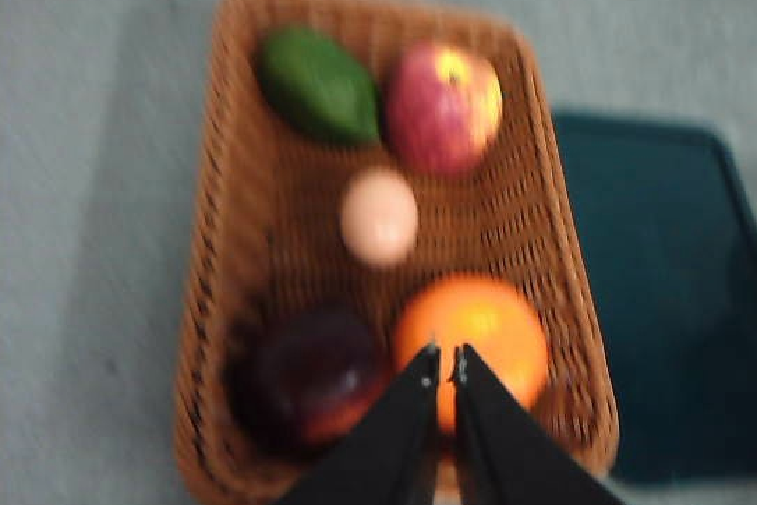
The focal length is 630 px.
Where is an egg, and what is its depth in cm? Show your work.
Pixel: (381, 212)
Edges: (379, 168), (379, 267)
Apparent size = 267 - 168 = 99 px
True size ≈ 5.8 cm
Depth = focal length * true size / apparent size = 630 * 5.8 / 99 = 36.9 cm
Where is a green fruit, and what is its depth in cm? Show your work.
Pixel: (315, 84)
Edges: (265, 41), (378, 139)
Apparent size = sqrt((378 - 265)^2 + (139 - 41)^2) = 150 px
True size ≈ 8.4 cm
Depth = focal length * true size / apparent size = 630 * 8.4 / 150 = 35.3 cm
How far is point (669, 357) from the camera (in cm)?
40.6
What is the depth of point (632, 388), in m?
0.387
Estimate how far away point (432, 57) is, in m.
0.369
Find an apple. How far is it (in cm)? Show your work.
Pixel: (445, 102)
Edges: (433, 173), (454, 47)
Apparent size = sqrt((454 - 433)^2 + (173 - 47)^2) = 128 px
True size ≈ 7.7 cm
Depth = focal length * true size / apparent size = 630 * 7.7 / 128 = 37.9 cm
